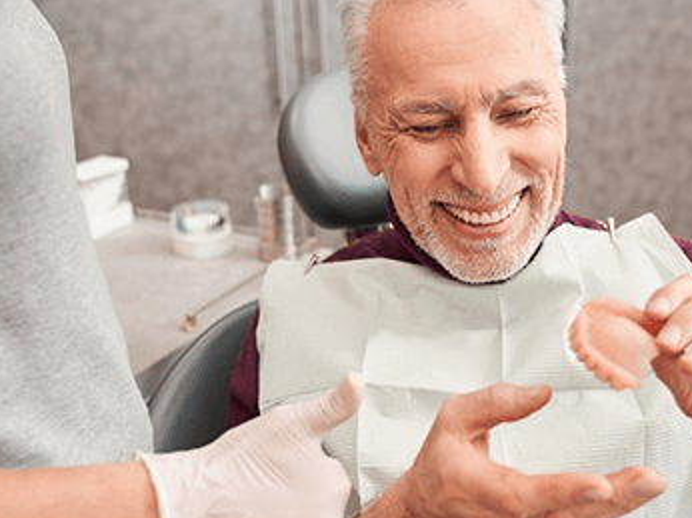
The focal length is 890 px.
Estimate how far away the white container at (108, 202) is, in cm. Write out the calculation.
Opposite edges: (99, 155), (112, 233)
True span: about 25.1 cm
Apparent span = sqrt((112 - 99)^2 + (233 - 155)^2) = 79 px
Depth = focal length * true span / apparent span = 890 * 25.1 / 79 = 282.8 cm
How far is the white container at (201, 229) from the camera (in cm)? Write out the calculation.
Opposite edges: (170, 230), (233, 230)
True span: about 19.3 cm
Apparent span = 233 - 170 = 63 px
Depth = focal length * true span / apparent span = 890 * 19.3 / 63 = 272.7 cm
